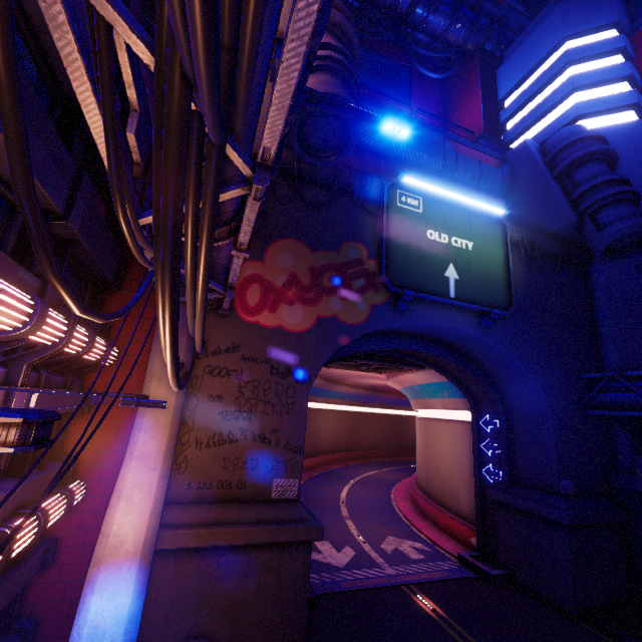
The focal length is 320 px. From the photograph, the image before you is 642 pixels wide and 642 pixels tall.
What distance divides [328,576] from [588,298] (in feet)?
71.0

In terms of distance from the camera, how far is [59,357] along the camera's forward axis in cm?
844

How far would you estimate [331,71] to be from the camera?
37.3 feet

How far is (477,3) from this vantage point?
30.7 meters

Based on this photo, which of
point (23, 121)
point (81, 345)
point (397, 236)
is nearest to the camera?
point (23, 121)

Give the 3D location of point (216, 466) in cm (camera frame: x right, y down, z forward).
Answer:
(-353, 491, 1080)

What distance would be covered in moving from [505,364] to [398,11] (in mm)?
33593

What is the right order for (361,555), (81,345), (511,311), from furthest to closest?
(361,555) → (511,311) → (81,345)

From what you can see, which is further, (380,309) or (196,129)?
(380,309)

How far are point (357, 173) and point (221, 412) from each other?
39.8ft

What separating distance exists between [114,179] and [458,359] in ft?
61.2

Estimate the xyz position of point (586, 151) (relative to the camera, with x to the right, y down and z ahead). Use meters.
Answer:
(14.81, -9.44, 17.92)

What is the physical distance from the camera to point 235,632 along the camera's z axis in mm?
9625

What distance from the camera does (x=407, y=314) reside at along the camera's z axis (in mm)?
14859

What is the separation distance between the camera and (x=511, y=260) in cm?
1694

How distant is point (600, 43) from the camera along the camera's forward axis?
2333 cm

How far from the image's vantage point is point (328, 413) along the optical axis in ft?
159

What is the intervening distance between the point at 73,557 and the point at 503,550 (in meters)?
19.8

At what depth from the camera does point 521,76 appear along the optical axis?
27.9 m

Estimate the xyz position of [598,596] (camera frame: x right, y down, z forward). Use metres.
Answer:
(12.56, 12.47, 14.53)

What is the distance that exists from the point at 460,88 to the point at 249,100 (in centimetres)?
4073

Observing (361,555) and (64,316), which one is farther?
(361,555)

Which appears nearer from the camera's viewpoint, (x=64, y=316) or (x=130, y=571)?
(x=130, y=571)
